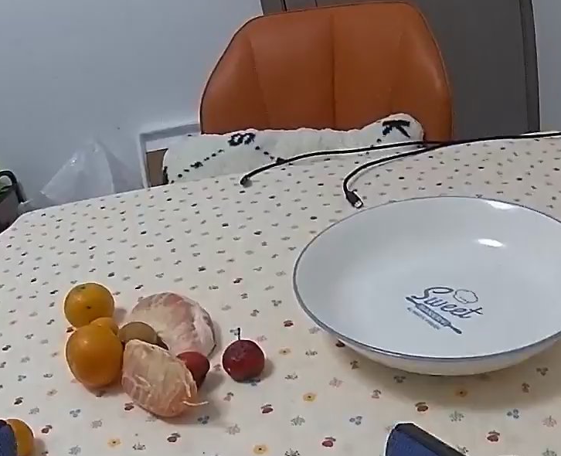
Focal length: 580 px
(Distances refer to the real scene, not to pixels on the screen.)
- the spot at [411, 183] distance from the spot at [181, 130]: 1422 mm.
- further back: the spot at [161, 290] or the spot at [181, 130]: The spot at [181, 130].
- the spot at [477, 432] distance from the spot at [205, 63]: 1726 mm.
- depth at the spot at [280, 32]: 1073 mm.
